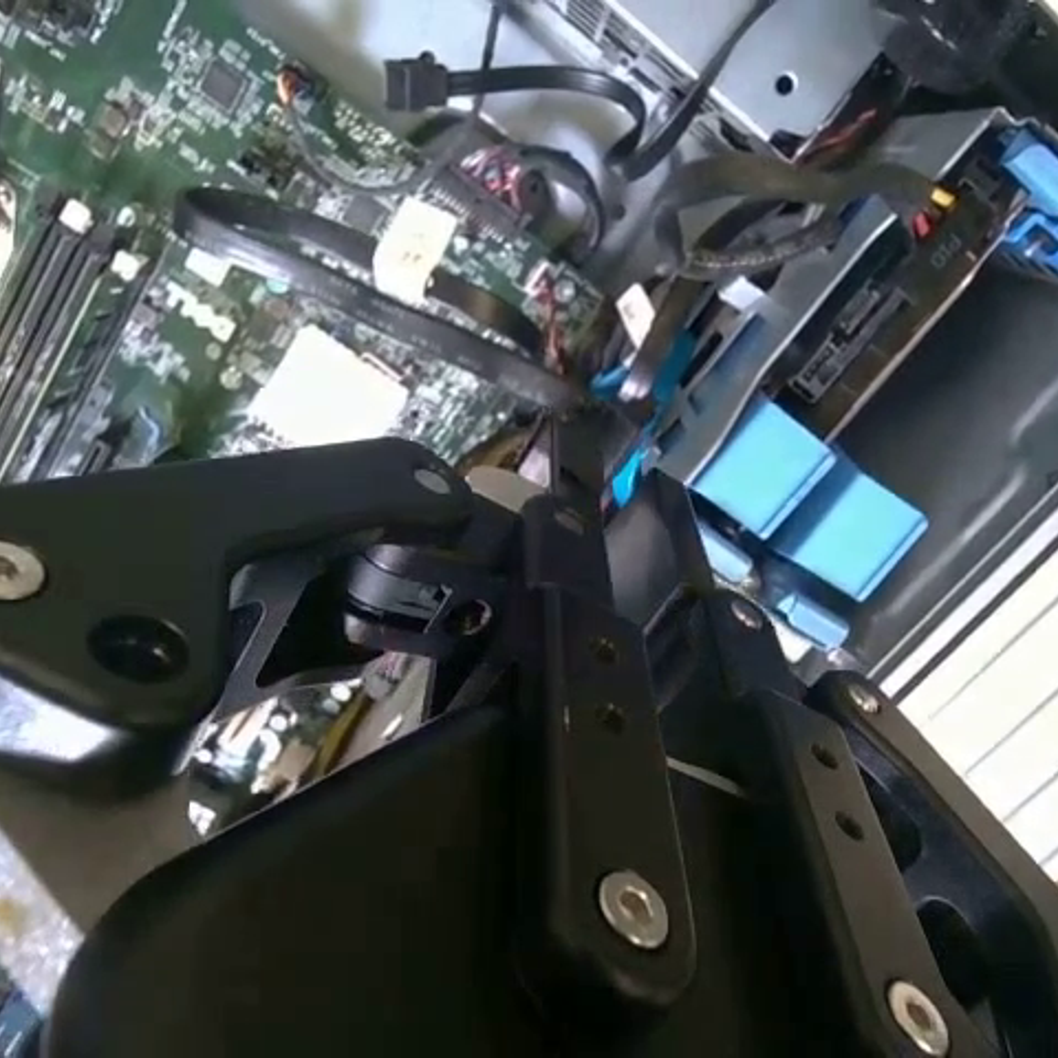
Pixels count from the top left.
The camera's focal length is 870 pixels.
Side to side, the width of the connector is about 1.8 cm.
